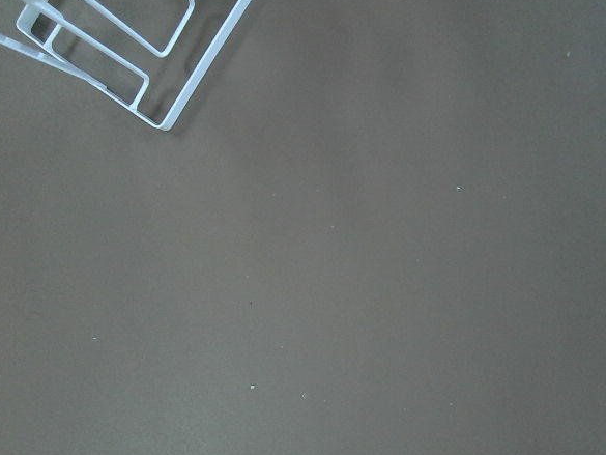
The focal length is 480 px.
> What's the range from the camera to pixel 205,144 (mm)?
346
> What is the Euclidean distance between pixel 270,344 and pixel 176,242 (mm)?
102
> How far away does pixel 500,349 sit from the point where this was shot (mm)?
329
